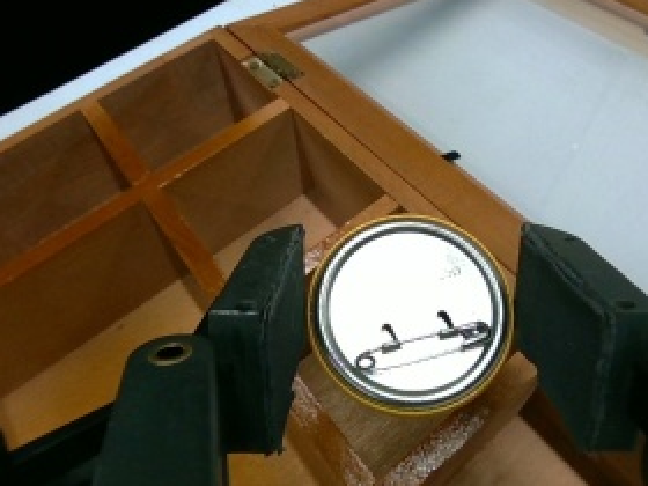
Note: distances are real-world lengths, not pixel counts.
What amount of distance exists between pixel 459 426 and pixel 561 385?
0.047m

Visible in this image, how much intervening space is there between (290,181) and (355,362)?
0.461ft

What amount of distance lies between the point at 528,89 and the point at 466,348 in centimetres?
19.8

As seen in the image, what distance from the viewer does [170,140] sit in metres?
0.245

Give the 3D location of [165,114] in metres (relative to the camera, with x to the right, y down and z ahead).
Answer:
(-0.072, -0.059, 0.235)

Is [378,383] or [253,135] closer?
[378,383]

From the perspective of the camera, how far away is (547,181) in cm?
21.0

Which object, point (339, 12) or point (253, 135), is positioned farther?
point (339, 12)

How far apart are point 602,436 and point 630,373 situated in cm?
1.0

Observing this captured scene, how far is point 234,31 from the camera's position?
226mm

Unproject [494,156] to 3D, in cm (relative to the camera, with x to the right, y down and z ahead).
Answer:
(7.8, -4.0, 22.2)

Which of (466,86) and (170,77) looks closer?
(170,77)

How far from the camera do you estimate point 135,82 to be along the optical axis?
0.714ft

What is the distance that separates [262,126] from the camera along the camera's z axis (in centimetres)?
18.8

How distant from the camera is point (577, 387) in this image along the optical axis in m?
0.073

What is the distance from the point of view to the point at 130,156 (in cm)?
19.0

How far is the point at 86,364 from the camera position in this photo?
202 mm

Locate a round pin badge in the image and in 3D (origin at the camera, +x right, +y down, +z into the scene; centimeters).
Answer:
(413, 302), at (1.6, 1.1, 9.0)
